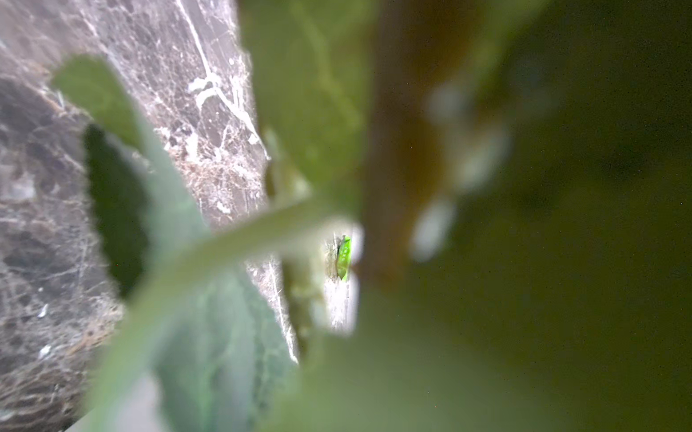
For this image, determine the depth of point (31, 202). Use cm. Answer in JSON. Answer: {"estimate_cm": 9.7}
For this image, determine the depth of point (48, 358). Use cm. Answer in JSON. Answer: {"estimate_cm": 10.1}
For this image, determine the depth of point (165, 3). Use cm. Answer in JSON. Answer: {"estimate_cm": 15.4}
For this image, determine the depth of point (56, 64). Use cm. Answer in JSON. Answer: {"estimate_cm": 10.4}
